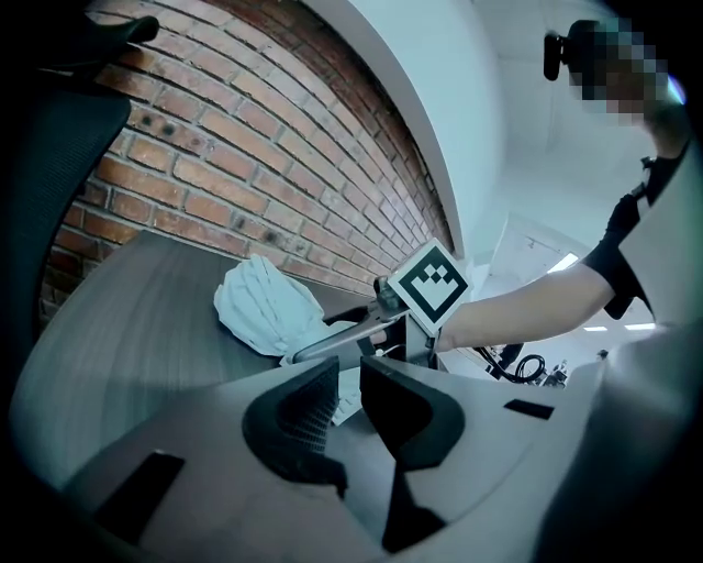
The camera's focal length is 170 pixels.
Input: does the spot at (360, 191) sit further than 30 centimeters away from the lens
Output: yes
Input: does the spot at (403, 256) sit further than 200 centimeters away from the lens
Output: no
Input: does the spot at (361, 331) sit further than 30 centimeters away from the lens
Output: no
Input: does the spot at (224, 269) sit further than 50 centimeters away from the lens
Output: no
